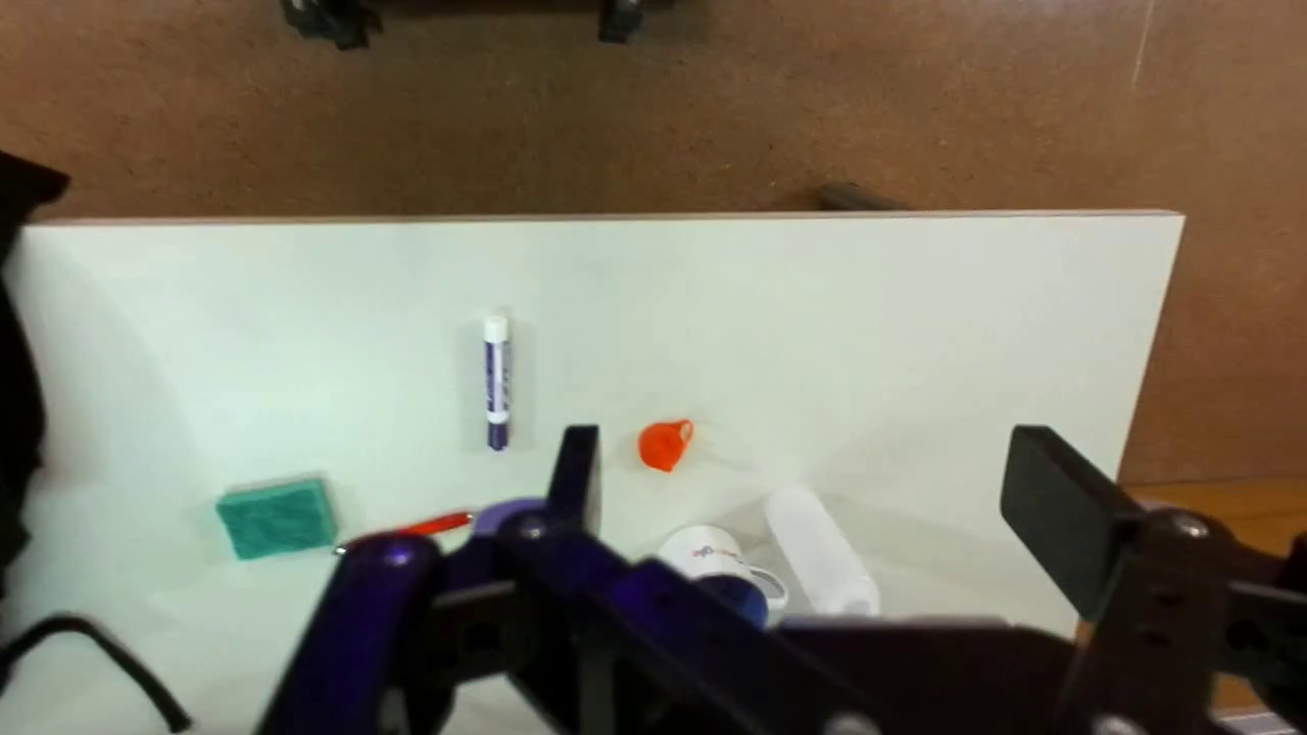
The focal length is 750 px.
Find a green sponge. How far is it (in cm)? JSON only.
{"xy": [276, 520], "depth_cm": 64.2}
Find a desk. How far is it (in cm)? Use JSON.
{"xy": [868, 315], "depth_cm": 67.2}
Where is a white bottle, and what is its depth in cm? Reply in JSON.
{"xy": [820, 553], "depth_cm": 61.2}
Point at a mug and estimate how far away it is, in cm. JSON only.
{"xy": [705, 551], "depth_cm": 67.9}
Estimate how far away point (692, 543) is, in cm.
69.4
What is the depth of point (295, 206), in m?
1.283
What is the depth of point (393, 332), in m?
0.617
